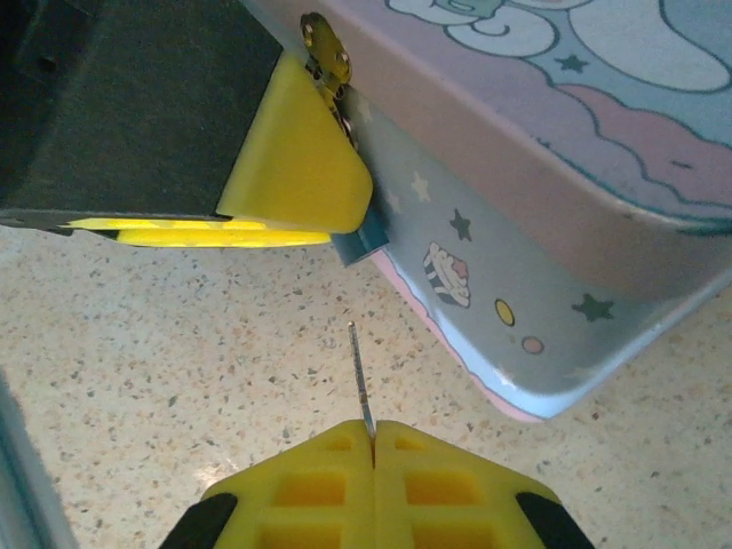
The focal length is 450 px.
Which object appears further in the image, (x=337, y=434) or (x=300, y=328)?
(x=300, y=328)

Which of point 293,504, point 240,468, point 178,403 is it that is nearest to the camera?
point 293,504

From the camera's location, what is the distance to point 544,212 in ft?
0.222

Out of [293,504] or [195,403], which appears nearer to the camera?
[293,504]

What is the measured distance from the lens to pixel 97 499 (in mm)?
187

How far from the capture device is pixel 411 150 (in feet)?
0.307

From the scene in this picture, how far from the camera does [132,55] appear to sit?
0.076m

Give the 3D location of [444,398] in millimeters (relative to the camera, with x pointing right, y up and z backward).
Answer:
(28, -43, -162)

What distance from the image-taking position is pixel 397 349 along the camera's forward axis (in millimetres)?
176

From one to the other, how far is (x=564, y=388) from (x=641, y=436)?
0.070m

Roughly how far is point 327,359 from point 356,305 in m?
0.025

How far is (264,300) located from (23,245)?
18.6 centimetres

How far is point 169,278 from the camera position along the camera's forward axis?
22.8cm

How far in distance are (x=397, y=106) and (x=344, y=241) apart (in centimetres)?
3.9

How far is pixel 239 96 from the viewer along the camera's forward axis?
8.2 cm

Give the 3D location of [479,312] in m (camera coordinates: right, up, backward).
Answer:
(0.026, -0.008, -0.102)

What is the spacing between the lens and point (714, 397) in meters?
0.138

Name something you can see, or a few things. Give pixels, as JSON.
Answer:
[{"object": "key", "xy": [359, 372]}]
